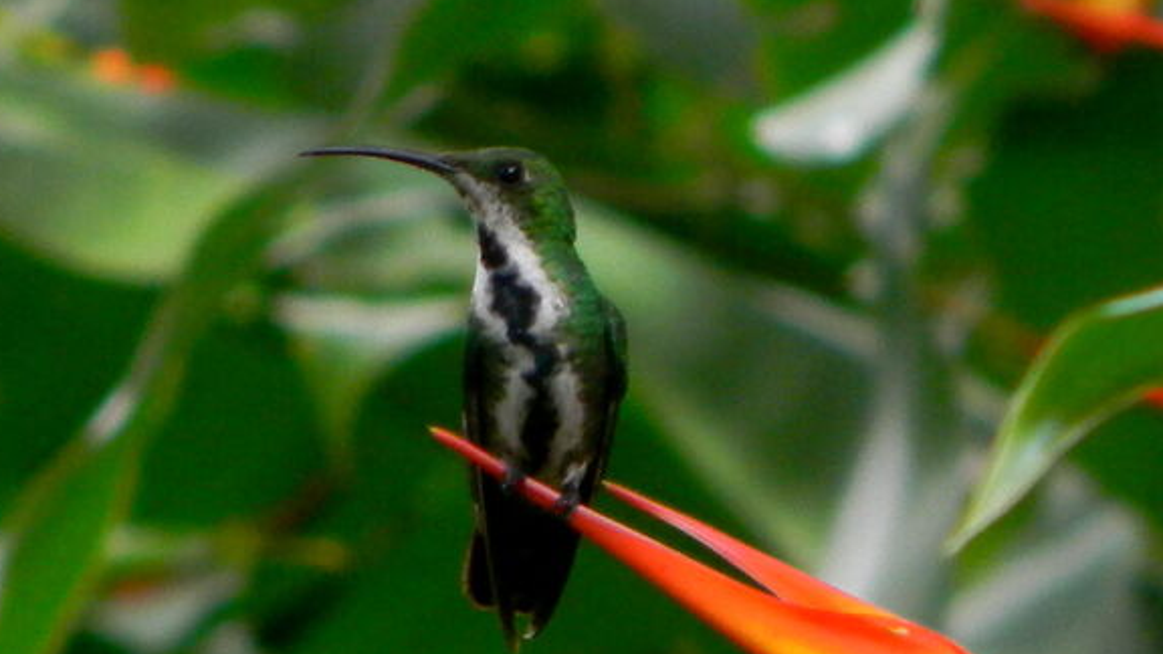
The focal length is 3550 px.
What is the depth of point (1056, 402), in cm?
73.7
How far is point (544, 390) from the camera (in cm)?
60.7
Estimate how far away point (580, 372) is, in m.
0.613
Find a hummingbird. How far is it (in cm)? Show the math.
Location: (527, 374)
Endpoints: (515, 152), (540, 626)
Span in the image = √((540 - 515)² + (626 - 152)²) = 475 px
True span ≈ 8.2 cm
Depth = focal length · true span / span in the image = 3550 · 8.2 / 475 = 61.3 cm
